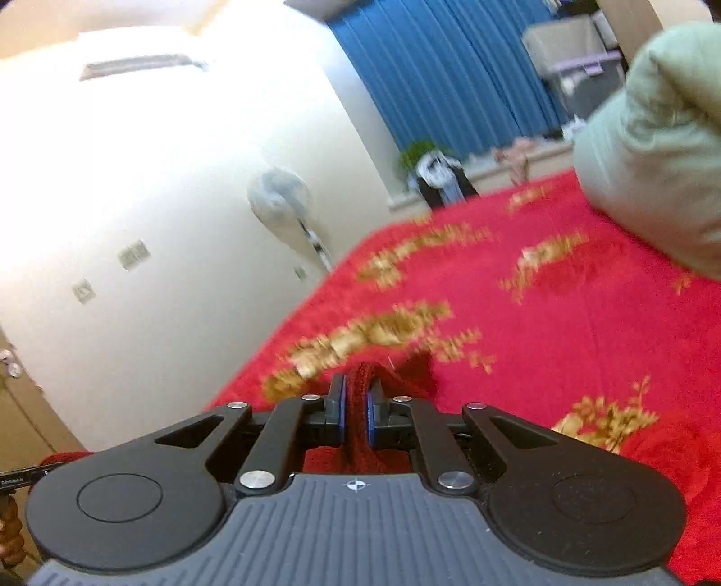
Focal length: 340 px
<question>farther from camera: the point at 148,311 or the point at 94,403? Use a full sentence.</question>
<answer>Comparing the point at 94,403 and the point at 148,311, the more distant object is the point at 148,311.</answer>
<question>When you look at this picture and think about how far things are from the camera, which would you say is nearer, the point at 276,343 or the point at 291,144? Use a full sentence.</question>
<answer>Of the point at 276,343 and the point at 291,144, the camera is closer to the point at 276,343.</answer>
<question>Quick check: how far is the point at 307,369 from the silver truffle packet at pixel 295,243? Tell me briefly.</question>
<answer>This photo doesn't show any silver truffle packet.</answer>
<question>Depth ordering question: the point at 343,21 in front of the red blanket at pixel 563,325 relative to the camera? Yes or no?</question>
<answer>no</answer>
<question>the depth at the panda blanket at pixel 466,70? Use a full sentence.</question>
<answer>I don't see the panda blanket anywhere in the frame.</answer>
